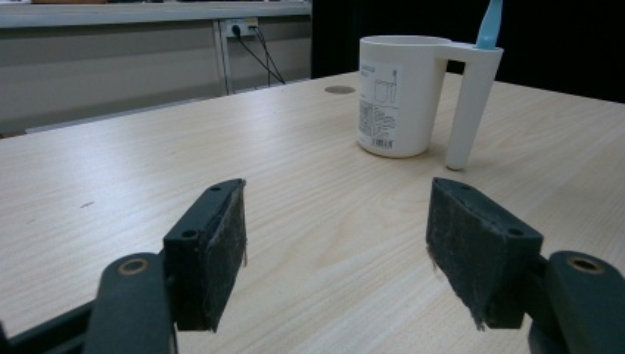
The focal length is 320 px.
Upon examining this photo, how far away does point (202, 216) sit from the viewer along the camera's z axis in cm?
7.5

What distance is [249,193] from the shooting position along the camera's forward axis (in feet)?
0.80

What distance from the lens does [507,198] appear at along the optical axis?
24.0 centimetres

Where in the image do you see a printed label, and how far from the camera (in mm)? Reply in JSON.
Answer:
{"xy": [376, 111], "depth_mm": 275}

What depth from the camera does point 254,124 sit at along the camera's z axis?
0.37m

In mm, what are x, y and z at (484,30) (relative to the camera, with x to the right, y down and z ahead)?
(121, -103, 223)

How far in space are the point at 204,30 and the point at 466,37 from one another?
3.700 feet

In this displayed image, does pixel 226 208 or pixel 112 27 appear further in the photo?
pixel 112 27

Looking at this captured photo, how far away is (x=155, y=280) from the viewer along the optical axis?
0.06m

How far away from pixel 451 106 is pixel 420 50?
220 mm

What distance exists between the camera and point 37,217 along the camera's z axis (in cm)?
21.5

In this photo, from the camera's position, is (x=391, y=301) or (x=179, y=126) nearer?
(x=391, y=301)

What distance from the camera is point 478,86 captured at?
0.23m

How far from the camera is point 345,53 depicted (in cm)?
144.1

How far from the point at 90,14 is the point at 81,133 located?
1.17 meters

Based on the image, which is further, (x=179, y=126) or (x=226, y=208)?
(x=179, y=126)

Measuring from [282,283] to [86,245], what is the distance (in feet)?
0.41

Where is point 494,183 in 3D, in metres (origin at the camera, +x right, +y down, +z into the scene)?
(0.147, 0.005, 0.258)
